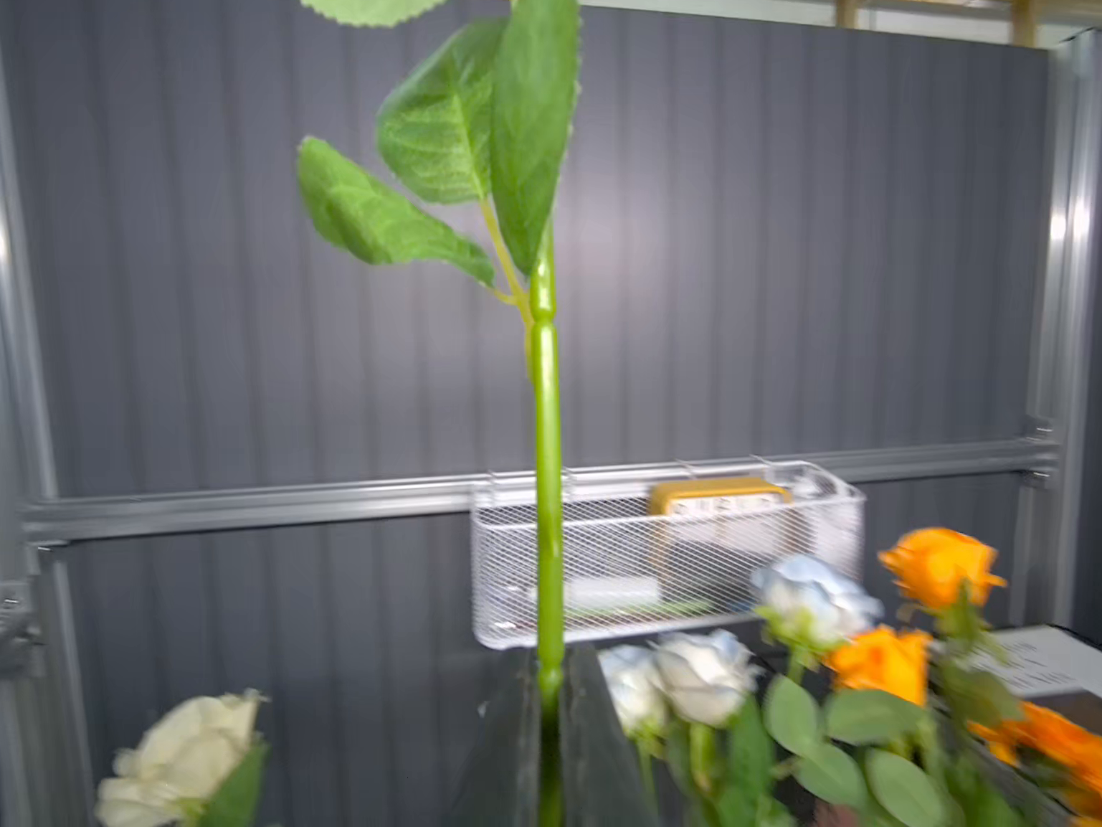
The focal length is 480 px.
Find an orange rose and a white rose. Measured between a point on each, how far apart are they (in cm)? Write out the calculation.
Orange rose: at (880, 660), depth ≈ 35.3 cm
White rose: at (708, 673), depth ≈ 32.2 cm
Gap across the image ≈ 13.7 cm
Depth gap = 35.3 − 32.2 = 3.1 cm
Total distance = √(gap across the image² + depth gap²) = √(13.7² + 3.1²) = 14.0 cm
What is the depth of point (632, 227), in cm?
54.0
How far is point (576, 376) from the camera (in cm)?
54.9
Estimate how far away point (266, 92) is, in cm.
48.4
